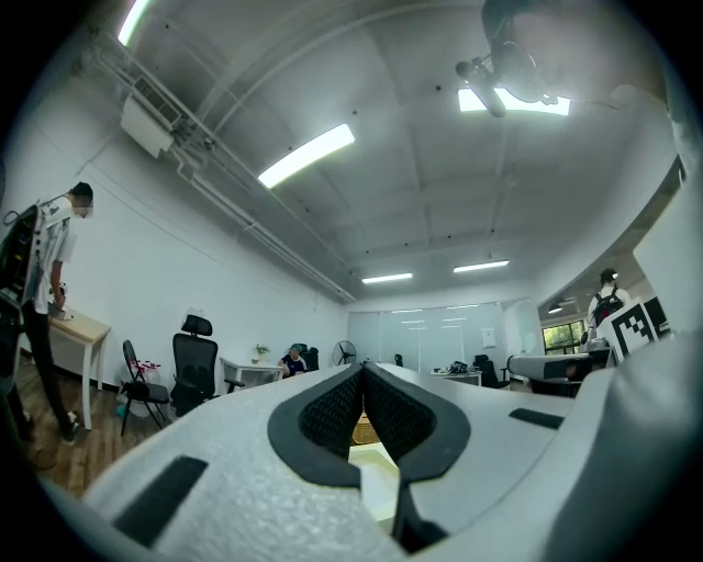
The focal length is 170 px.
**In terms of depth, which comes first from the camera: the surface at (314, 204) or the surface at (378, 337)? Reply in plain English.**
the surface at (314, 204)

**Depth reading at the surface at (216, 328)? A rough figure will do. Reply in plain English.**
The camera is 2.0 metres from the surface at (216, 328).

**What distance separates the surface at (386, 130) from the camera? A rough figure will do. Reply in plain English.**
I'd estimate 1.8 metres.

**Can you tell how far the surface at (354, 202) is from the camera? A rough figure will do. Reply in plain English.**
The surface at (354, 202) sits about 3.0 metres away.

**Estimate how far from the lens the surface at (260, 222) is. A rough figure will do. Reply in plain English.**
Roughly 2.7 metres.

